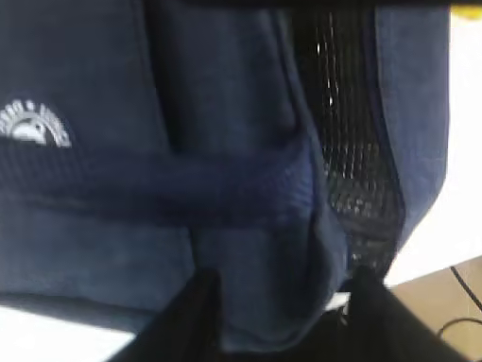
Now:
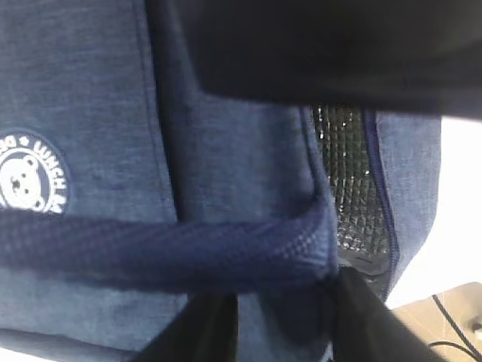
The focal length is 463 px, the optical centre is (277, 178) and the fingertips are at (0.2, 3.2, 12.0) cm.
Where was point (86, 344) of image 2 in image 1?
[103, 305]
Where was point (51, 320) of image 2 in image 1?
[70, 283]
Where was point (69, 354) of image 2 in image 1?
[87, 318]
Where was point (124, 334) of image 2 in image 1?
[136, 292]
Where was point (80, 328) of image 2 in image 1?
[97, 289]
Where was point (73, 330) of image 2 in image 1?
[90, 291]
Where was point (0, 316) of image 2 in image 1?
[24, 280]
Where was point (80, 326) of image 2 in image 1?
[97, 287]
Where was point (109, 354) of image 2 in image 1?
[122, 314]
